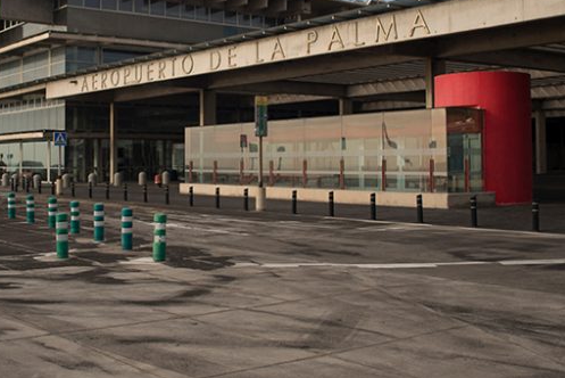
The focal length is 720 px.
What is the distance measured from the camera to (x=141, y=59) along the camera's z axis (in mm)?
41783

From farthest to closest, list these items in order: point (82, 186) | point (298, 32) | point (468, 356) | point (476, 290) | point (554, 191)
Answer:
point (82, 186), point (554, 191), point (298, 32), point (476, 290), point (468, 356)

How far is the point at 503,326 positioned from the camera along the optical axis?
910cm

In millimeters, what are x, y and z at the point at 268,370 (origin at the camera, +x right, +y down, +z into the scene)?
(-147, 1697, 7040)

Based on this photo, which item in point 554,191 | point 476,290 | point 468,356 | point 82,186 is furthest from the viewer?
point 82,186

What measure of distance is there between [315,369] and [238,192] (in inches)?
1185

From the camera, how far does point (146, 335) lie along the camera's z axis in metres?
8.26

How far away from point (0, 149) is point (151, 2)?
1942cm

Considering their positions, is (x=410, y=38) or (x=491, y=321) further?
(x=410, y=38)

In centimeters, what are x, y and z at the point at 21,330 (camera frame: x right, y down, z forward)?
(-304, 165, 830)

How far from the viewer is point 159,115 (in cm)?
5665

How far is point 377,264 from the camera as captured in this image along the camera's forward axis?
1408cm

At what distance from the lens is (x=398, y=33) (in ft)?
94.4

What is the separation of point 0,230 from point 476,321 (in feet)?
48.8

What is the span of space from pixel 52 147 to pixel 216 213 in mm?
31670

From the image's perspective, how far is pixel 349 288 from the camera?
11453mm

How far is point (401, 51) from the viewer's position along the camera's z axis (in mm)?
30546

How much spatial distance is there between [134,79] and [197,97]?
1302 cm

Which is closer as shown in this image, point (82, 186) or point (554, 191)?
point (554, 191)

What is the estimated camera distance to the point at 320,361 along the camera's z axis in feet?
24.3

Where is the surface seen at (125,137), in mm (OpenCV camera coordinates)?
(-12042, -3943, 54595)

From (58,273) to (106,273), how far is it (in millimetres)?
848

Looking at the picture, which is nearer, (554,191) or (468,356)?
(468,356)
